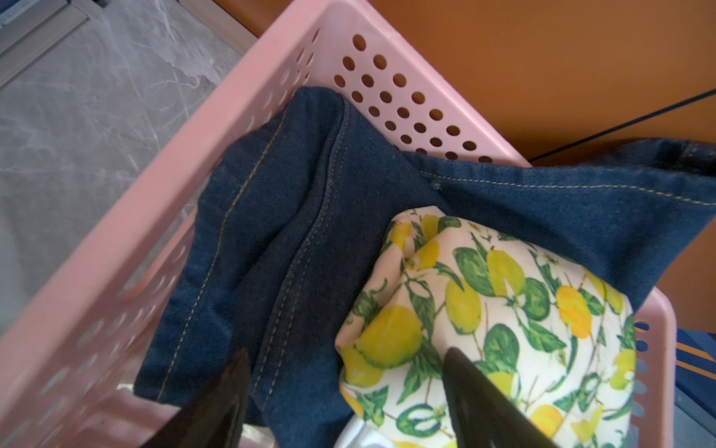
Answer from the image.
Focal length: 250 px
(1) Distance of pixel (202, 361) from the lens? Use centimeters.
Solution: Around 13.1 cm.
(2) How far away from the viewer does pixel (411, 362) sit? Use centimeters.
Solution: Around 10.0 cm.
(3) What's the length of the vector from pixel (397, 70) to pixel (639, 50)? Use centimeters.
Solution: Around 10.8 cm.
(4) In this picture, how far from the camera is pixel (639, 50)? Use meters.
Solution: Around 0.114 m.
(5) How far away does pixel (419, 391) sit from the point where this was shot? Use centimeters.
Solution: Around 9.8 cm.
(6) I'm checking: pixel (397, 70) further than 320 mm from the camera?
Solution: No.
